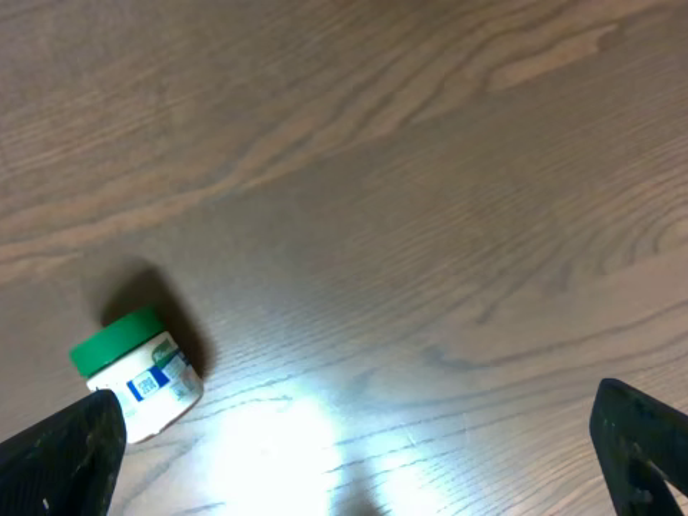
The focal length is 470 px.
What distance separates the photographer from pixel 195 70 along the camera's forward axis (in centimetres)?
37.8

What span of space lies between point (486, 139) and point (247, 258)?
22.4 centimetres

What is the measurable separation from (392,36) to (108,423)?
14.62 inches

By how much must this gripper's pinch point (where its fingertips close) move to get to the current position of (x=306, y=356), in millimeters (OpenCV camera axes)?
(-33, 49, 302)

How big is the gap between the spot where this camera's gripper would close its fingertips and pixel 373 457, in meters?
0.342

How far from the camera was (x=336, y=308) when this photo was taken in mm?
395

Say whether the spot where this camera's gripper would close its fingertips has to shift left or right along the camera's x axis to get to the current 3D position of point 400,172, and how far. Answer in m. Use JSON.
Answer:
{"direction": "right", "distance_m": 0.047}

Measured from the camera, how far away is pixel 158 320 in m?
0.370

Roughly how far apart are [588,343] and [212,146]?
363 mm

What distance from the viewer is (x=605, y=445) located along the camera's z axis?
0.295ft

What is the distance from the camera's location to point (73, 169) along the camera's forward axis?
381mm

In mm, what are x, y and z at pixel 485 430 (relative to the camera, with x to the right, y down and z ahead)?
(124, 152, 407)

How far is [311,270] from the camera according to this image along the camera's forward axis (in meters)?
0.392

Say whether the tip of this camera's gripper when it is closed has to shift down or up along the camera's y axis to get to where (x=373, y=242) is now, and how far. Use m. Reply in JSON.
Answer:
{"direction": "up", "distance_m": 0.047}

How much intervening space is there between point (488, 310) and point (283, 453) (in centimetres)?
21.6

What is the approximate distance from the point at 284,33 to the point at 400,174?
0.488 ft

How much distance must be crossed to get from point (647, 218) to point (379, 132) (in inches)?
9.62

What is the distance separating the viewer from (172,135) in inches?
15.03

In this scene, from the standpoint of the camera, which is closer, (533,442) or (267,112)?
(267,112)

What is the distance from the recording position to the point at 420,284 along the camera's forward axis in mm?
395

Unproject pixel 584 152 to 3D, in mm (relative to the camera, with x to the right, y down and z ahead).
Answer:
(205, -90, 392)

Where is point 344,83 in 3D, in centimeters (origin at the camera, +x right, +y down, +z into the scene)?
(0.1, -14.4, 38.2)

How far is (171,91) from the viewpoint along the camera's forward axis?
0.379 m
